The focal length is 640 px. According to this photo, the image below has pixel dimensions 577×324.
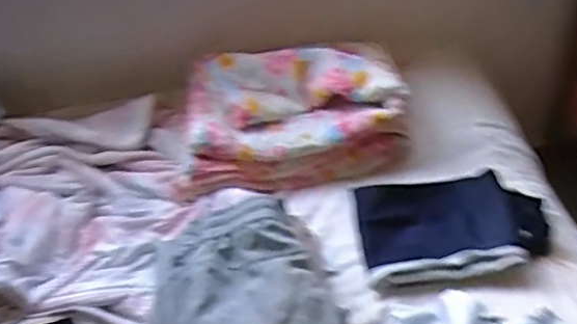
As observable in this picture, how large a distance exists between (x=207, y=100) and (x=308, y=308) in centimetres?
55.9

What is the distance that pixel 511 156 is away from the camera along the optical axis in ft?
4.238

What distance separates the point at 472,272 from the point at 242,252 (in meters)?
0.372

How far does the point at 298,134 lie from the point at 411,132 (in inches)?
8.66

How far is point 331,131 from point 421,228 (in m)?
0.264

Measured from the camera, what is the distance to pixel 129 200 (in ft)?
4.067

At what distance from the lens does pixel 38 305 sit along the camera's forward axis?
1070 millimetres

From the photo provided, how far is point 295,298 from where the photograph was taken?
3.047ft

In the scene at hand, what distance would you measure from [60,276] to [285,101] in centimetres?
53.3

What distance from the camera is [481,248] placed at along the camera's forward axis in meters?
1.028

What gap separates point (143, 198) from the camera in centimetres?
126.6

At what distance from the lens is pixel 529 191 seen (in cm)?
116.1

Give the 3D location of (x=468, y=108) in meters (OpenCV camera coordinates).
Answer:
(0.384, -0.114, 1.357)

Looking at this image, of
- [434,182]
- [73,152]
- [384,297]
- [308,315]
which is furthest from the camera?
[73,152]

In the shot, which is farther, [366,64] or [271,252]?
[366,64]

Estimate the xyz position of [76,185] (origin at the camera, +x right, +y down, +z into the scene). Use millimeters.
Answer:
(-408, 46, 1262)

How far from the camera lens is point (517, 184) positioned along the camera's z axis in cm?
116.6

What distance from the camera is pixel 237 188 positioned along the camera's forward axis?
47.31 inches

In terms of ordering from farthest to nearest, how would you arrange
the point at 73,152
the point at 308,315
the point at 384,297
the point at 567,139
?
the point at 567,139 → the point at 73,152 → the point at 384,297 → the point at 308,315

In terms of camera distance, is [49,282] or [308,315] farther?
[49,282]

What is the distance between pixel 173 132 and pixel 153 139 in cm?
5.2

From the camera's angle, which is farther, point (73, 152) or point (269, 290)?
point (73, 152)

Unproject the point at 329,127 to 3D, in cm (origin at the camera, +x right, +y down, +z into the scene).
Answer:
(8.0, -6.7, 124.0)
